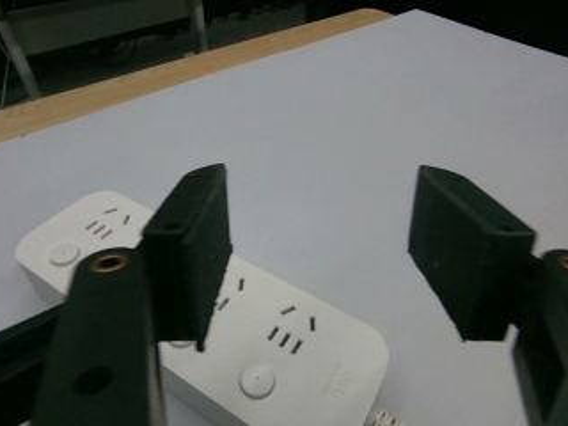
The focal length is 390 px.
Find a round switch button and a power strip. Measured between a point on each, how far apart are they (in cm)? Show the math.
Round switch button: at (260, 377), depth ≈ 16.3 cm
Power strip: at (290, 366), depth ≈ 16.9 cm
Gap across the image ≈ 1.3 cm
Depth gap = 16.9 - 16.3 = 0.6 cm
Total distance = √(gap across the image² + depth gap²) = √(1.3² + 0.6²) = 1.4 cm
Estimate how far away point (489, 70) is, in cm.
48.2
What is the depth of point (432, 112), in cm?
39.8
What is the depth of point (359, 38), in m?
0.544
